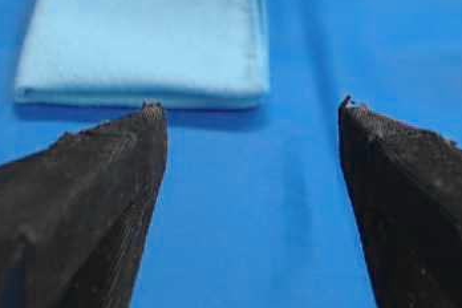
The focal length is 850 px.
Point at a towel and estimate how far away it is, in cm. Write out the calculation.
Position in the image: (132, 28)
Endpoints: (30, 19), (266, 26)
Size in the image = sqrt((266 - 30)**2 + (26 - 19)**2) = 236 px
Physical size ~ 14.6 cm
Depth = focal length * physical size / size in the image = 850 * 14.6 / 236 = 52.6 cm
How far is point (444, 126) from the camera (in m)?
0.50
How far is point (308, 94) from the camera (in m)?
0.51
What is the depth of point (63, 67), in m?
0.49
